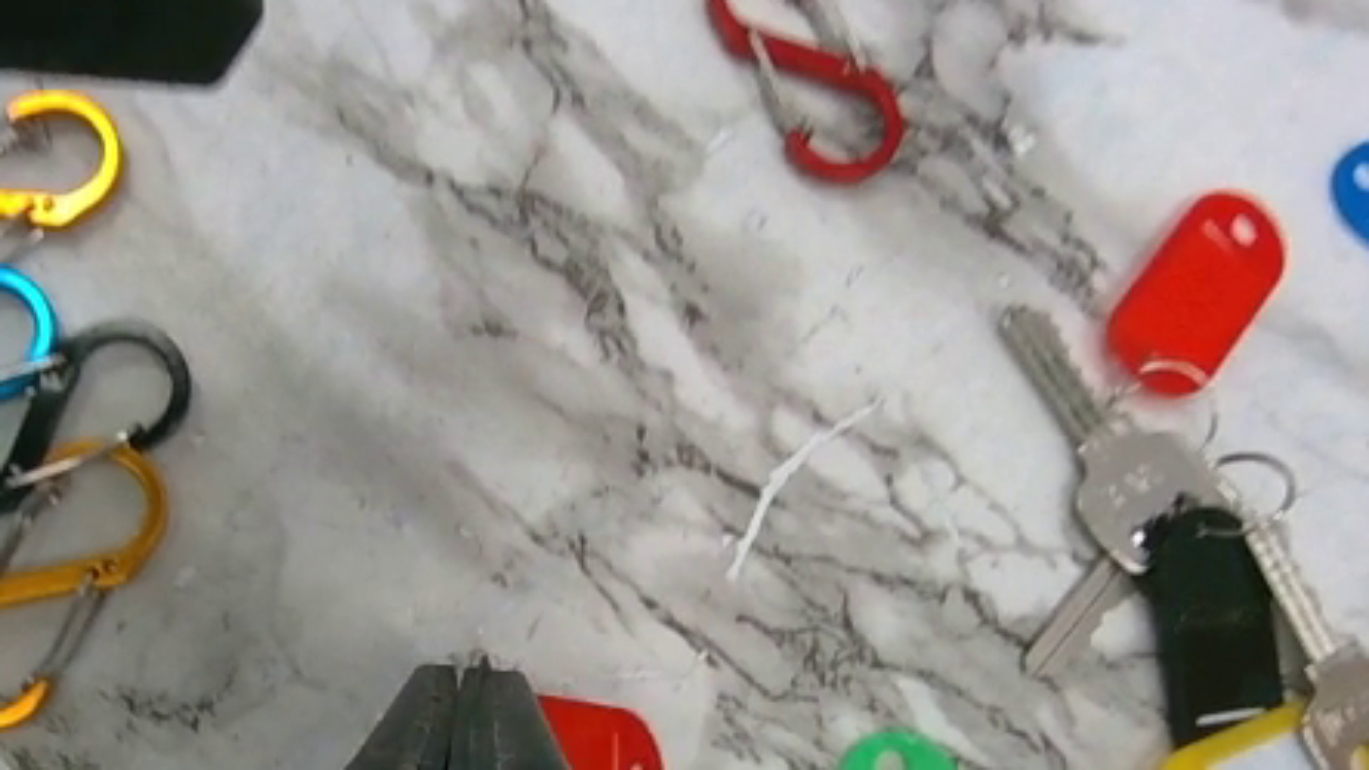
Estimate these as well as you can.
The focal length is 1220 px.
Let's figure out how wide the red-tagged key at <1209, 279> is. Measure in metres. A rough figure will do.
0.02 m

